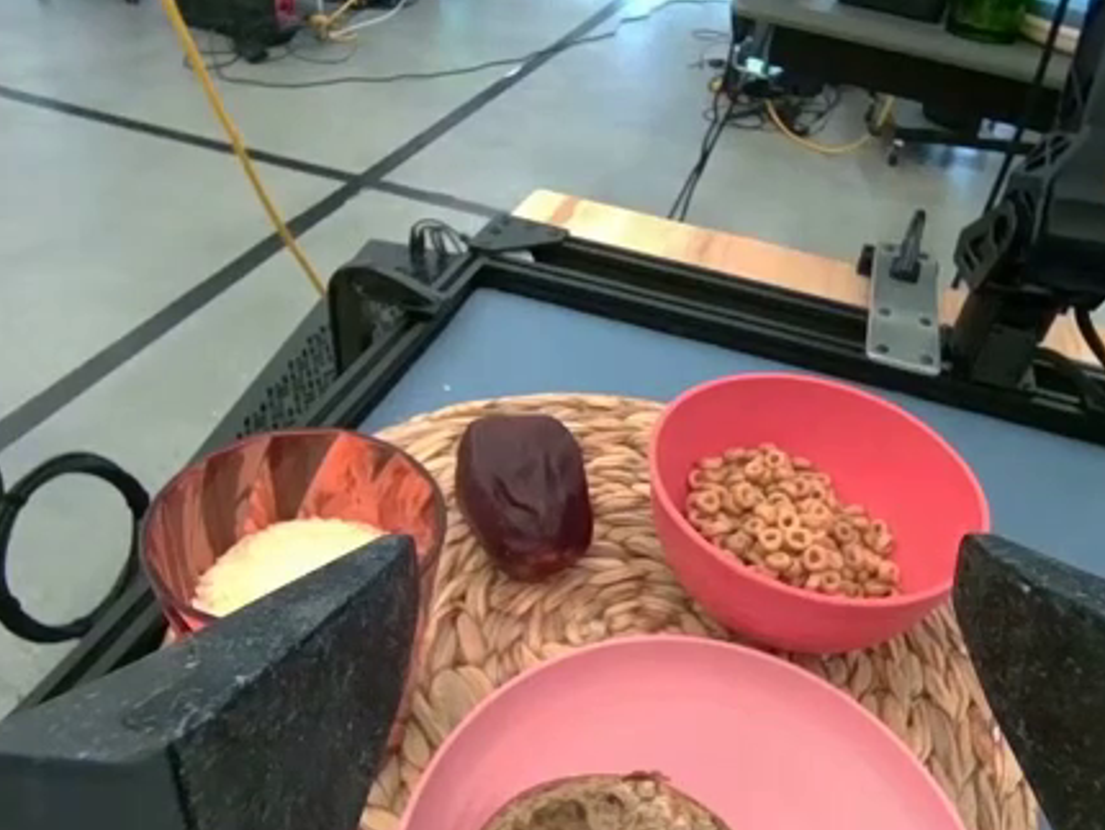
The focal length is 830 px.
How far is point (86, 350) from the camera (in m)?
1.838
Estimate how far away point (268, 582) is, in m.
0.285
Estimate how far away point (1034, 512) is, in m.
0.495
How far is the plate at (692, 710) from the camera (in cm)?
30.4
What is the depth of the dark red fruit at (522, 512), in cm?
37.9
